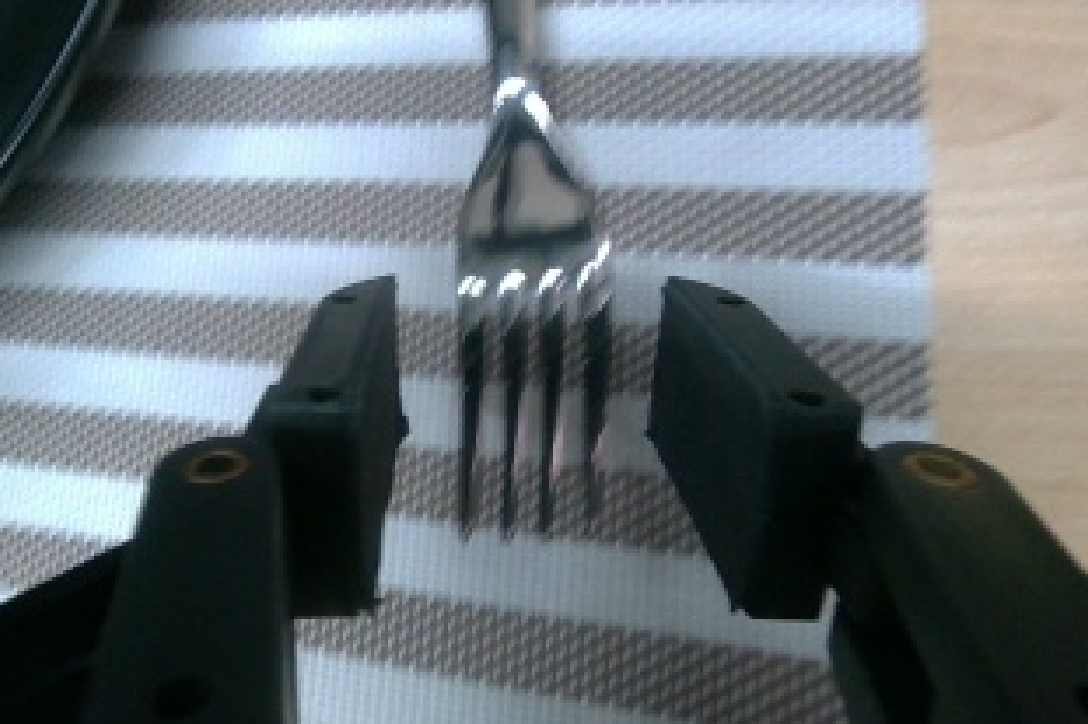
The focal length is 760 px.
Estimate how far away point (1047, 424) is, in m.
0.10
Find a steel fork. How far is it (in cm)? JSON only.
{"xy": [533, 288], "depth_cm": 12.2}
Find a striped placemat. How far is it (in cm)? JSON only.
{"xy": [250, 176], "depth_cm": 14.3}
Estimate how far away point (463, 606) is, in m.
0.12
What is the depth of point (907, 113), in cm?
11.6
